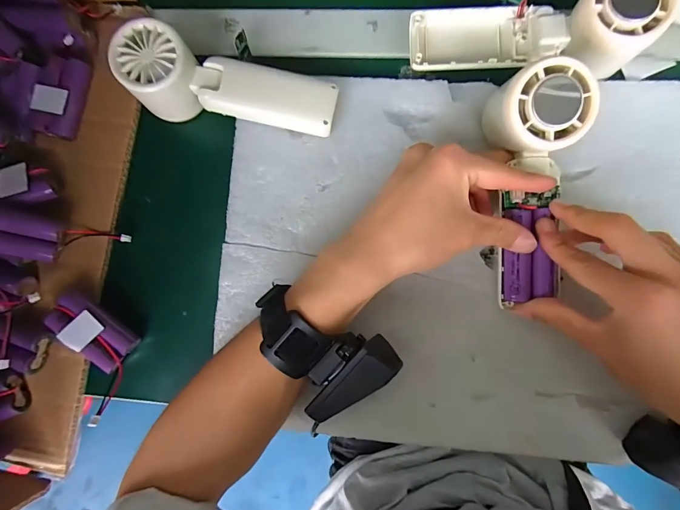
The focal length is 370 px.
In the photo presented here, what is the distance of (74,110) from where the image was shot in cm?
30.8

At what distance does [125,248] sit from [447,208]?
263mm

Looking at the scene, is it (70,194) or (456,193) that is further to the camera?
(70,194)

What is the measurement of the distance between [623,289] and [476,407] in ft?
0.42

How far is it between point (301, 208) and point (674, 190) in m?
0.28

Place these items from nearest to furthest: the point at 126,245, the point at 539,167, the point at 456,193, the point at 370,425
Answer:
1. the point at 456,193
2. the point at 539,167
3. the point at 370,425
4. the point at 126,245

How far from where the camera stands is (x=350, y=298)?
0.22 metres

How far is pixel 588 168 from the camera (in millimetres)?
276

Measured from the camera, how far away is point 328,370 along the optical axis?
246 mm

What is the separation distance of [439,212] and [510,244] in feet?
0.21

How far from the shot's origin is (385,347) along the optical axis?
0.821 feet

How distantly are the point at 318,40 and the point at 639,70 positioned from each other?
25.5cm

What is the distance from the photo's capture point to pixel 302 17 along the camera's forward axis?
1.027 feet

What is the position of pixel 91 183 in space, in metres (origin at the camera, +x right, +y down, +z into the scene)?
(-0.225, -0.064, 0.330)

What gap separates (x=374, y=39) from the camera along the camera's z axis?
0.31 metres

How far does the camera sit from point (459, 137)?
28.2cm

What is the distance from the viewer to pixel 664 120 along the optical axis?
0.27 metres

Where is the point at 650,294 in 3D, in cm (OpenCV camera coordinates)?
(16.7, 2.1, 19.6)

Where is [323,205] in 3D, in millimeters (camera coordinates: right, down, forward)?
(-13, -40, 292)

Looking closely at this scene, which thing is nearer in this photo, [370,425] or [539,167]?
[539,167]

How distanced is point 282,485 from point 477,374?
981mm

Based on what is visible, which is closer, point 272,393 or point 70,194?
point 272,393

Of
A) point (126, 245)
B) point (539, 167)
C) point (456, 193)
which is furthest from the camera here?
point (126, 245)
